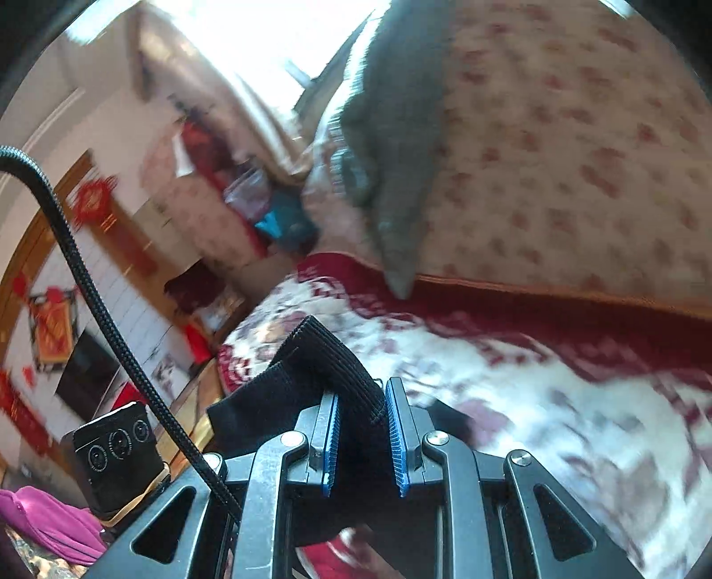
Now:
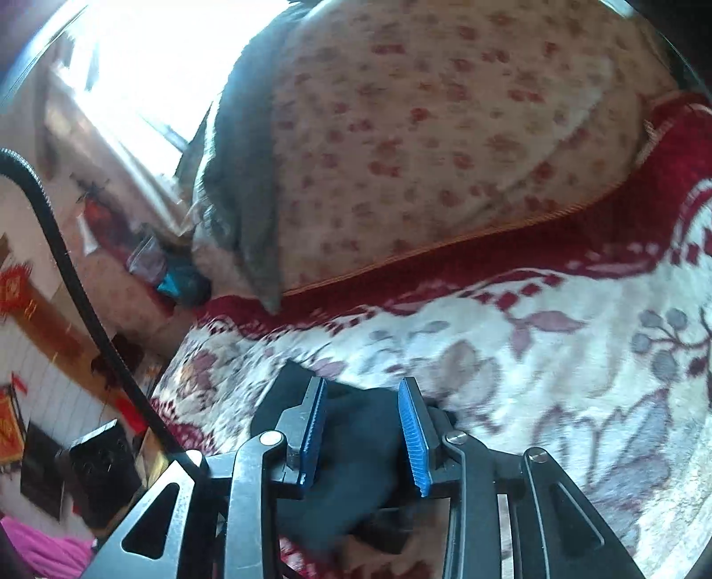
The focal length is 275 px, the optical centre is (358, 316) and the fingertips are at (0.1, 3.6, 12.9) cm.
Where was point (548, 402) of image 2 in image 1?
out of view
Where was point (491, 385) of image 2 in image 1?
[657, 517]
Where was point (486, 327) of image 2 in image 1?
[671, 444]
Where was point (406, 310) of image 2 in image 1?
[590, 374]
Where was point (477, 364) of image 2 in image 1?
[654, 489]
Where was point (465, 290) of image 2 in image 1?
[658, 380]
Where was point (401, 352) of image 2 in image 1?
[586, 439]
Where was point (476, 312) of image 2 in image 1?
[667, 420]
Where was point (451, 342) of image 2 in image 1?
[641, 453]
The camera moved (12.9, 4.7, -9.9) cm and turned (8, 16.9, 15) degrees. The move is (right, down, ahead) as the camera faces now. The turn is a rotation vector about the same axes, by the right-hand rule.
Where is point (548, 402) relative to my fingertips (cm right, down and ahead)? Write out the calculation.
Match in image 1: out of view, so can't triangulate
Depth by eye ~ 16.4 cm
Right of the camera ~ 14.4 cm
Down from the camera ~ 6.5 cm
Offset = (right, down, depth) - fingertips = (14.4, 6.5, 16.4) - (0.1, 3.6, 12.9) = (14.3, 2.9, 3.5) cm
Would closing now pinch that exact spot? no
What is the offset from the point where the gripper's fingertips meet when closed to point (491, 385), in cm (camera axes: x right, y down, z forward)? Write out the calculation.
Match in image 1: (657, 517)
Lens distortion: too large to triangulate
Depth by eye ~ 21.0 cm
Right of the camera ~ 11.4 cm
Down from the camera ~ 5.9 cm
Offset = (right, down, depth) - fingertips = (11.4, 5.9, 21.0) - (0.1, 3.6, 12.9) = (11.3, 2.3, 8.1) cm
Would closing now pinch that exact spot? no
